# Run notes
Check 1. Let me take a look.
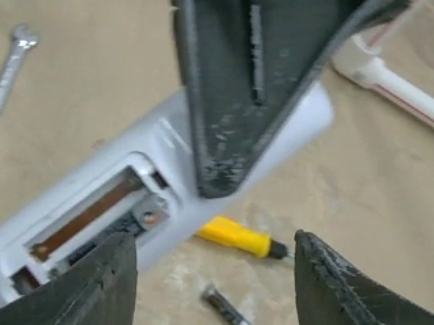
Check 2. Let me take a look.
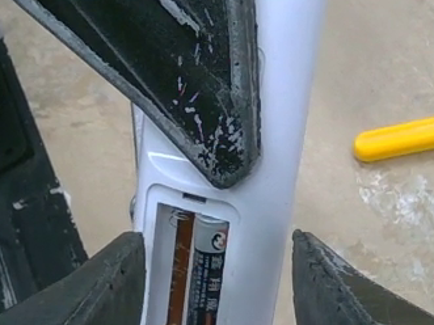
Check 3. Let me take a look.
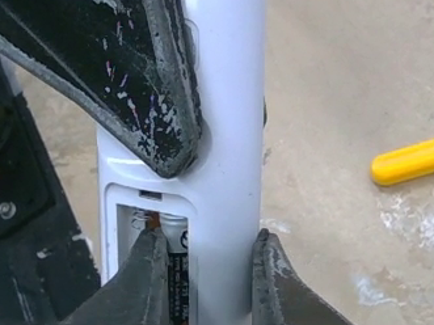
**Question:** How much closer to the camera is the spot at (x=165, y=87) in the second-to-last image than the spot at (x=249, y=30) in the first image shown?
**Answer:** 55 mm

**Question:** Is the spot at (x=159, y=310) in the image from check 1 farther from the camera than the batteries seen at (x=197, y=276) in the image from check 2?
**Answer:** yes

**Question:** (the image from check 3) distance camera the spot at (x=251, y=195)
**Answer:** 135 mm

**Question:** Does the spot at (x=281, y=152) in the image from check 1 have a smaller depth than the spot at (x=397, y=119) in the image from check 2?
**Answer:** yes

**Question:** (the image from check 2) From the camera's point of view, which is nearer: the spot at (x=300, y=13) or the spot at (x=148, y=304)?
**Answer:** the spot at (x=300, y=13)

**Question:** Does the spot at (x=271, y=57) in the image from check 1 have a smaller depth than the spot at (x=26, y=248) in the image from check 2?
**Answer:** yes

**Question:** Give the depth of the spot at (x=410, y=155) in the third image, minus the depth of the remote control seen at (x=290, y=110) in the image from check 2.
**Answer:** 194 mm

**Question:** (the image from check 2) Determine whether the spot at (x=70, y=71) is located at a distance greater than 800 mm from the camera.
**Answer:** no

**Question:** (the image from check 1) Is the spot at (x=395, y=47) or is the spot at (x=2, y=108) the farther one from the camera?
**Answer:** the spot at (x=395, y=47)

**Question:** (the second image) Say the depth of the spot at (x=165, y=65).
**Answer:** 133 mm

